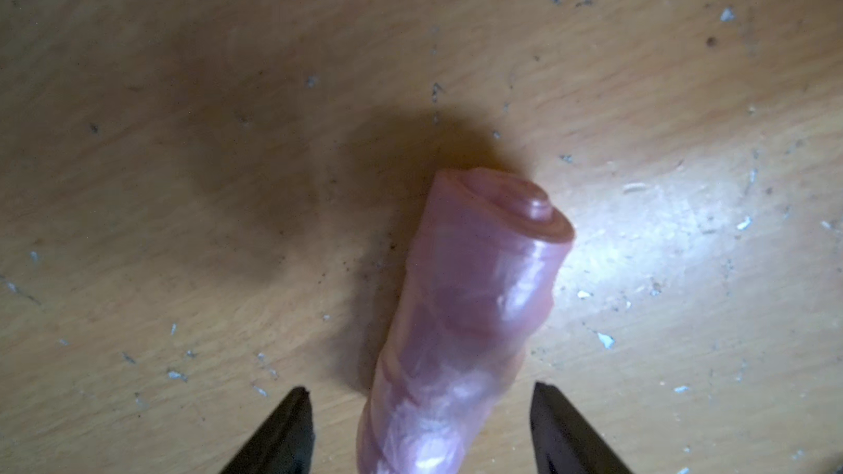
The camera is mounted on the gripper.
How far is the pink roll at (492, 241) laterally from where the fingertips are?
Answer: Right by 1.7 cm
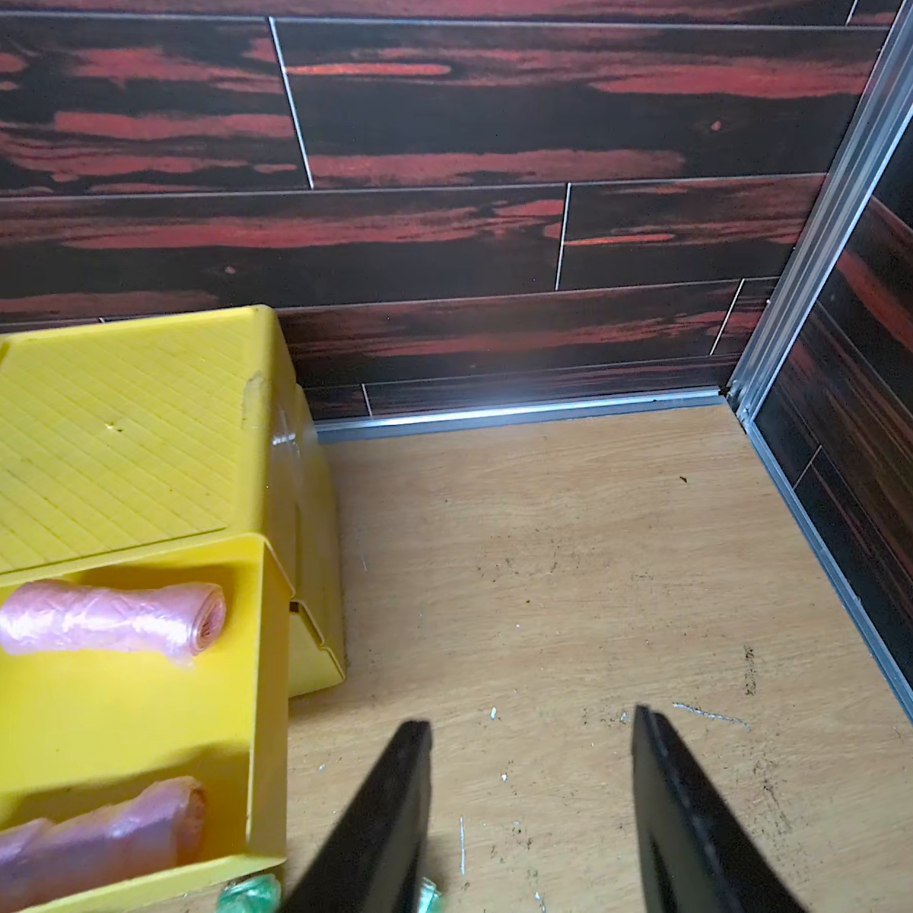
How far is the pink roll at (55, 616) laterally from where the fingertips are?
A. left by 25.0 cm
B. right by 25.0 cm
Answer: A
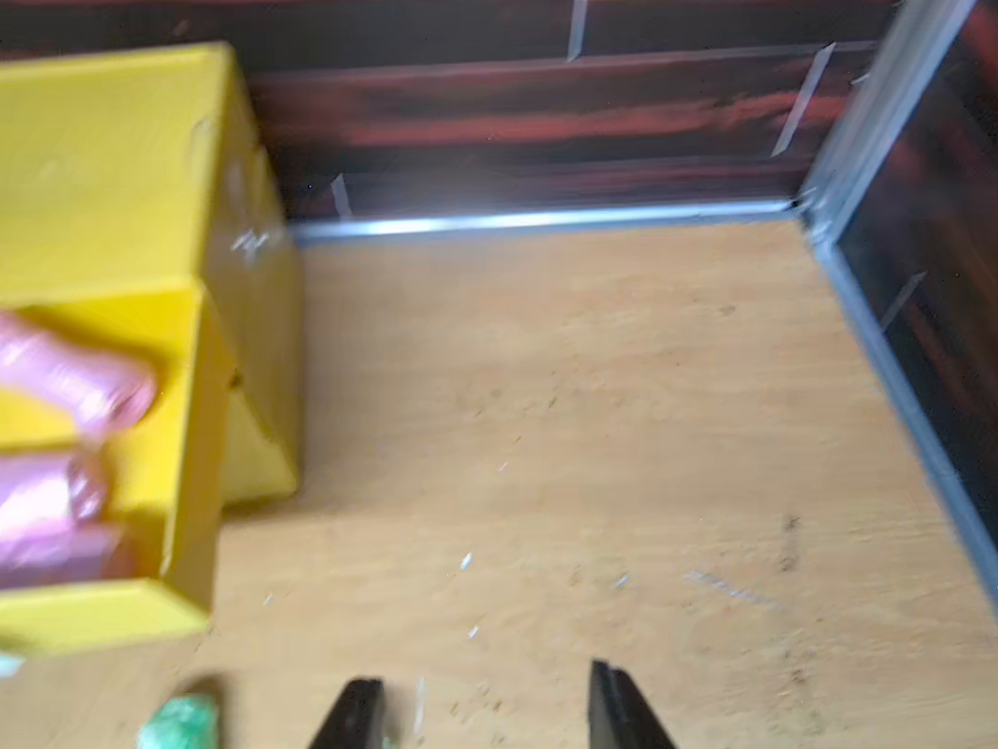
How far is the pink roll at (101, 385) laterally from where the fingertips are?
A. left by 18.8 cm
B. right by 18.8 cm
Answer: A
